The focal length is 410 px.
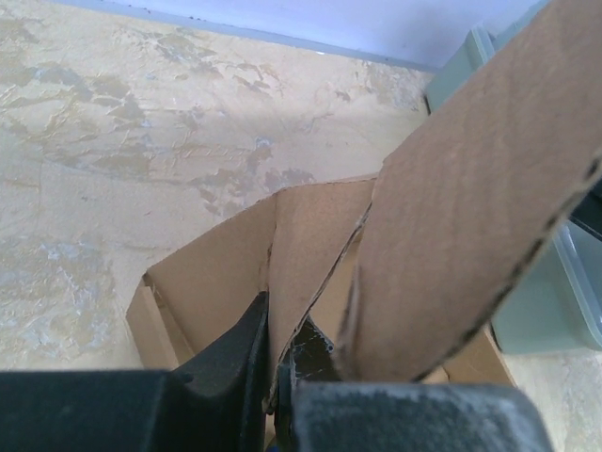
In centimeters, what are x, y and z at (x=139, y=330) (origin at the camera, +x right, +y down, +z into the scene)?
(-9.5, 6.2, 23.6)

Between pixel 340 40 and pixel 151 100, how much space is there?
32.0cm

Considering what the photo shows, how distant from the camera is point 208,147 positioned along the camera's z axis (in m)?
0.36

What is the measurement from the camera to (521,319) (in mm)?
431

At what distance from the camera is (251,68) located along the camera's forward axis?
1.439ft

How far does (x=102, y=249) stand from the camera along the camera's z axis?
0.28 meters

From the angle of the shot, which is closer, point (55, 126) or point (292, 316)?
point (292, 316)

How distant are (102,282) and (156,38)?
24.7cm

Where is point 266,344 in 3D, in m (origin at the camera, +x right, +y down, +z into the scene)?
(-0.009, 0.030, 0.101)

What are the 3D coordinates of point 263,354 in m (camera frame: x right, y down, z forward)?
(-0.009, 0.031, 0.096)

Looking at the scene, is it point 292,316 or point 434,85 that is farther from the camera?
point 434,85

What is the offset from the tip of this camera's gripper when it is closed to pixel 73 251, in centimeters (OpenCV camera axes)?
(-14.3, -0.8, 11.8)

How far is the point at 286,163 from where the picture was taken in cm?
40.3

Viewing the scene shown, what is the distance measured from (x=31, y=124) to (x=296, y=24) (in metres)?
0.34

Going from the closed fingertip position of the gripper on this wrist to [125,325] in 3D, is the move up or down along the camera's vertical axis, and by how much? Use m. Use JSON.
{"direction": "down", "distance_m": 0.039}

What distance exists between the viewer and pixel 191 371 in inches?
3.05

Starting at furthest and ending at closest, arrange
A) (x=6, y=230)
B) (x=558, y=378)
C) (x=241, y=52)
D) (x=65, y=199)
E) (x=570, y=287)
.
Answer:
(x=558, y=378)
(x=241, y=52)
(x=570, y=287)
(x=65, y=199)
(x=6, y=230)

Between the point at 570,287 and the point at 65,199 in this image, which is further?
the point at 570,287

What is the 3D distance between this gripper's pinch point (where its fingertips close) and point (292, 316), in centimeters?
4.6

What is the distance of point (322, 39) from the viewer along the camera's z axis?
548 millimetres

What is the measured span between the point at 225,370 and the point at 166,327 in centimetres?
14.2

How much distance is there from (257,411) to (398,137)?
0.49m

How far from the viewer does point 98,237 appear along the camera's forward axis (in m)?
0.28

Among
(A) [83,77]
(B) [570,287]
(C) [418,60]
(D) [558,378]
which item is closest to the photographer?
(A) [83,77]

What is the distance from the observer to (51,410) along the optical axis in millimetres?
32

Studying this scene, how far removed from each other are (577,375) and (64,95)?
64.5 centimetres

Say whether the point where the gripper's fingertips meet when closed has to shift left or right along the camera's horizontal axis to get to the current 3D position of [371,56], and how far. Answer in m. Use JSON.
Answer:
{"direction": "right", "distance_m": 0.110}
